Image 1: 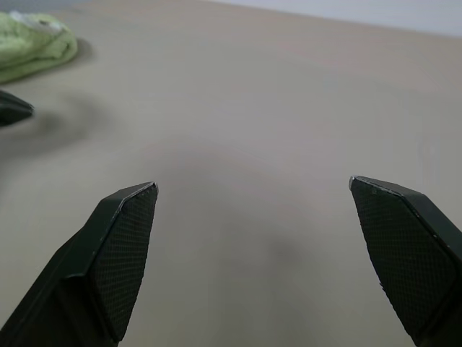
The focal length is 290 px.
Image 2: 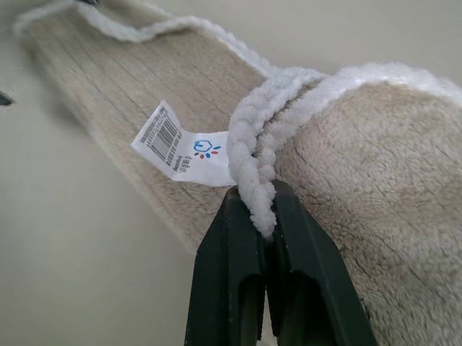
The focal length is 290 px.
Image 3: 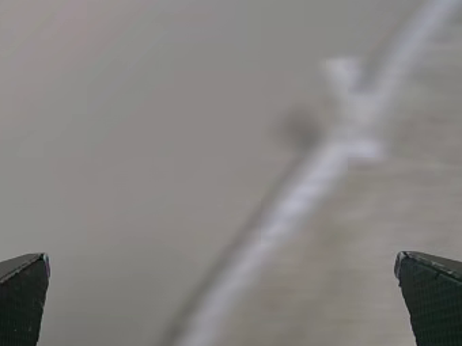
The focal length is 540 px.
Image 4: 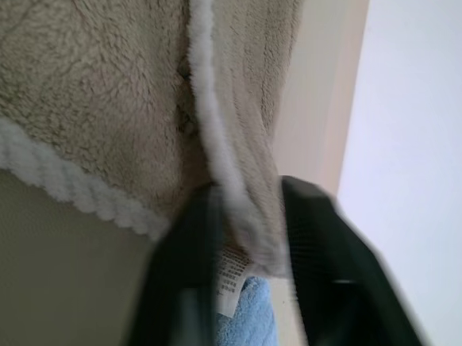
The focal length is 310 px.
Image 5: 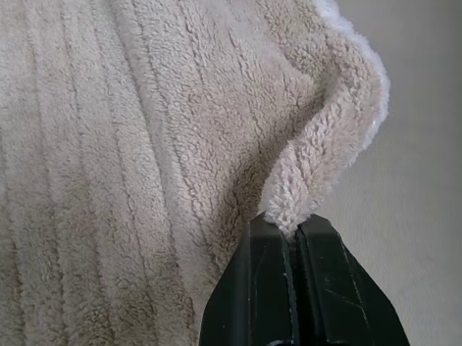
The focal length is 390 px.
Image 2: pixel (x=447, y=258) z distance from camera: 78 mm
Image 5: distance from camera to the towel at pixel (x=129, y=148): 115 mm
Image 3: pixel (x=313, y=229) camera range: 203 mm
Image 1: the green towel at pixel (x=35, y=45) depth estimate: 330 mm
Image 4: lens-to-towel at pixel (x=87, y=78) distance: 67 mm
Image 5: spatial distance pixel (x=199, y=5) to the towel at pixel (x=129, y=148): 49 mm
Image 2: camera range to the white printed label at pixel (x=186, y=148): 119 mm
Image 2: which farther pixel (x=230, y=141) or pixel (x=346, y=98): pixel (x=346, y=98)
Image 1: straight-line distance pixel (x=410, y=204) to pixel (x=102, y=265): 75 mm
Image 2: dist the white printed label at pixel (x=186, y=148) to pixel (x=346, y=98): 65 mm
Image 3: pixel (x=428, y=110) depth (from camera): 236 mm
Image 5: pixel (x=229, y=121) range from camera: 109 mm
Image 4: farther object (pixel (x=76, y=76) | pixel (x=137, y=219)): pixel (x=137, y=219)
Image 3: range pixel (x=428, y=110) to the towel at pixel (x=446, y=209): 54 mm
